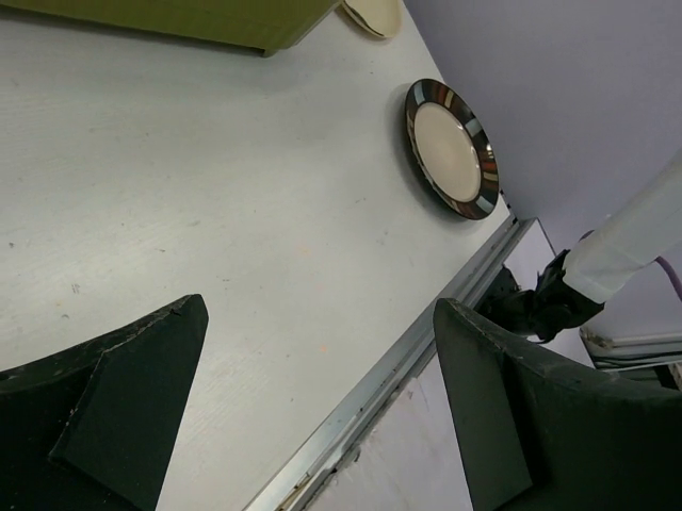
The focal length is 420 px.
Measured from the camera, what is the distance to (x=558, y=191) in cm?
74.0

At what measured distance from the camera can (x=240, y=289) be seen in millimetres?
360

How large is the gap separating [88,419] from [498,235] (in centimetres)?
70.0

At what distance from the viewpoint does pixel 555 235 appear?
2.571ft

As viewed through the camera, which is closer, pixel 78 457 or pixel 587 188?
pixel 78 457

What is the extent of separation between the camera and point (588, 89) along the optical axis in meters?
0.645

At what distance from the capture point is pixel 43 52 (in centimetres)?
30.5

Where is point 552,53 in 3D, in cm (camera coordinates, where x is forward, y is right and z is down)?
(65.1, 34.5, -32.4)

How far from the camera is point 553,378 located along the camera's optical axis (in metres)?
0.075

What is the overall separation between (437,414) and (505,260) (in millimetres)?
308

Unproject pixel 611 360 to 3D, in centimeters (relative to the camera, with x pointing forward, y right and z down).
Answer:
(78.9, 53.1, 19.2)

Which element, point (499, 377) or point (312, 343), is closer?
point (499, 377)

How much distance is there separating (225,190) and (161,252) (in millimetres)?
85

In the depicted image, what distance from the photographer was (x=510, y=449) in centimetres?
8.5

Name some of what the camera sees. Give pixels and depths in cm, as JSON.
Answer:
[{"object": "dark-rimmed beige plate", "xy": [454, 149], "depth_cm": 64.4}]

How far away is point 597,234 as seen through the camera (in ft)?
1.494

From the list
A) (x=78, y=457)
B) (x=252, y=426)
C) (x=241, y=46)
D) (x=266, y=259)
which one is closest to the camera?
(x=78, y=457)

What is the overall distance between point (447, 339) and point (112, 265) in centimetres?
25.7
